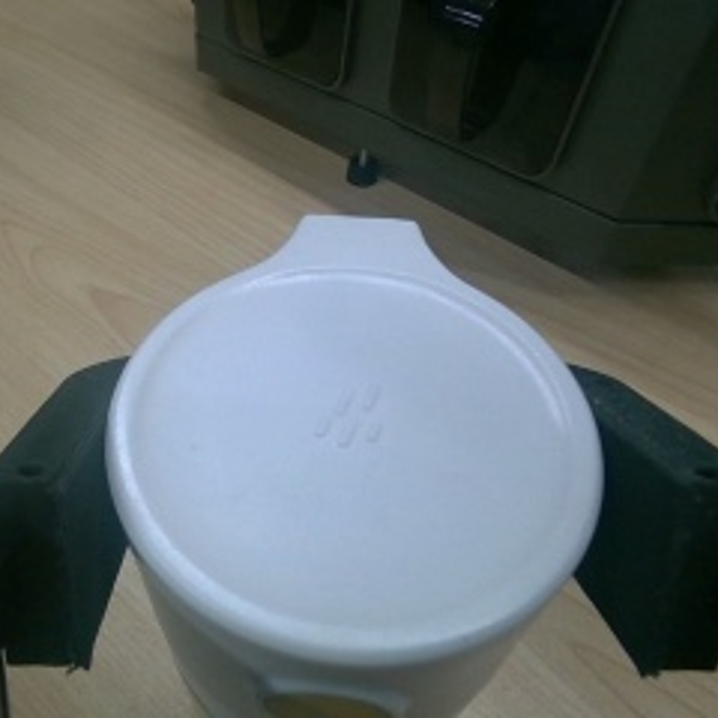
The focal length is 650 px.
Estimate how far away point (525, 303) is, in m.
0.306
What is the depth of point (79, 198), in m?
0.348
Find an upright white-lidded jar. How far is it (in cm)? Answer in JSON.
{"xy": [354, 450], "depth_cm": 7.9}
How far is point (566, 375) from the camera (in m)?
0.085
